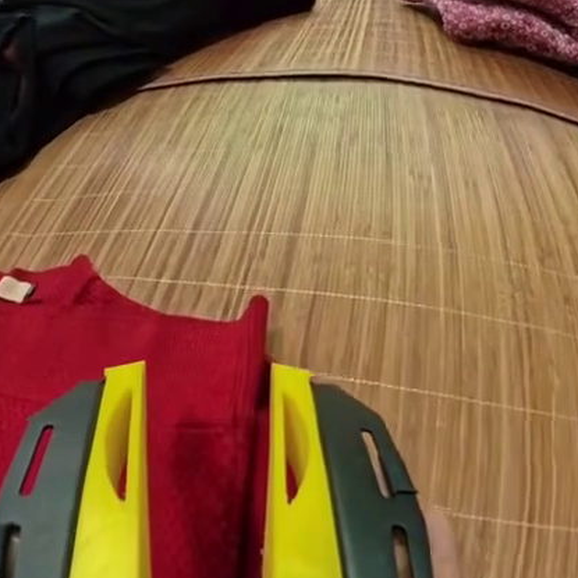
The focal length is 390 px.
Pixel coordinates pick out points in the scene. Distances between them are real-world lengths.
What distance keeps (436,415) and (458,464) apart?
0.033 metres

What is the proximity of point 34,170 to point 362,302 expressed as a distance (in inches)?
19.01

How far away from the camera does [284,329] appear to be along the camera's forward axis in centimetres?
27.2

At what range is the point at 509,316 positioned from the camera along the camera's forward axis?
269mm

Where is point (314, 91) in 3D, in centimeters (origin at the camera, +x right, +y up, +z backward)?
(4.0, 25.1, -47.8)

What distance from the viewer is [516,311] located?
0.271 meters

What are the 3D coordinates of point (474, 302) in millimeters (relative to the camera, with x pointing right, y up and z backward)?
(136, -5, -276)

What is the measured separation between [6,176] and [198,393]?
20.21 inches

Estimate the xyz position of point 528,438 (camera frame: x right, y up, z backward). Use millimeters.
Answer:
(156, -82, -214)

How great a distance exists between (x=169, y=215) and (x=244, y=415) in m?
0.233

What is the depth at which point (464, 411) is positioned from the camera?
22.8 centimetres

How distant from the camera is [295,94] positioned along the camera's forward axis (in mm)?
477

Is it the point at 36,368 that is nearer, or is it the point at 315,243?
the point at 36,368

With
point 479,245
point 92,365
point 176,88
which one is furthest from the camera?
point 176,88

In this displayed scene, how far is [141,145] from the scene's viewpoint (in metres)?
0.452

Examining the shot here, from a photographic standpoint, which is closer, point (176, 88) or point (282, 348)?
point (282, 348)

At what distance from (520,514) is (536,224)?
246mm

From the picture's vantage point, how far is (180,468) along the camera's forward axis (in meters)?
0.180

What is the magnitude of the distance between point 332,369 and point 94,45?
0.605m

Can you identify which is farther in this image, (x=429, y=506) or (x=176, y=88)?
(x=176, y=88)

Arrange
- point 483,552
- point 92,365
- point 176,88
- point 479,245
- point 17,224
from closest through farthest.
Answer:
point 483,552, point 92,365, point 479,245, point 17,224, point 176,88

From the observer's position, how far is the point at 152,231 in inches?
13.78

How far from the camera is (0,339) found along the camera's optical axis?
10.55 inches
